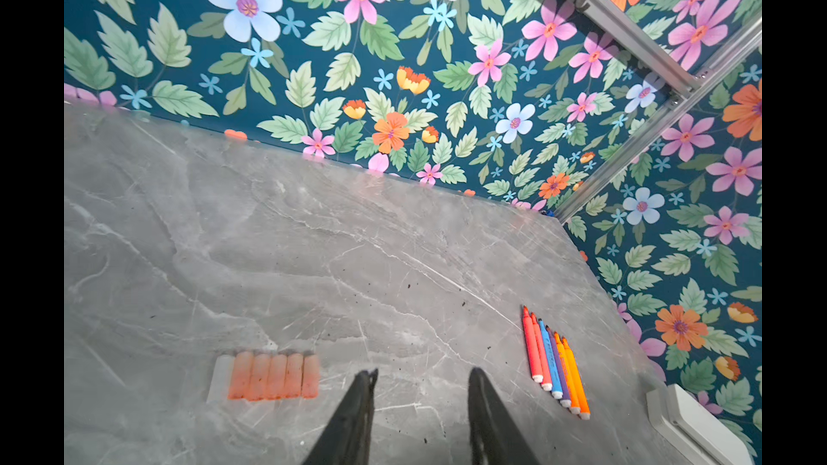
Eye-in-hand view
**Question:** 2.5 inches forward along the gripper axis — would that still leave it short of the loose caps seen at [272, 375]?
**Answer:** yes

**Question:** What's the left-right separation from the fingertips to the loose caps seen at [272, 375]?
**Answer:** 5.6 inches to the left

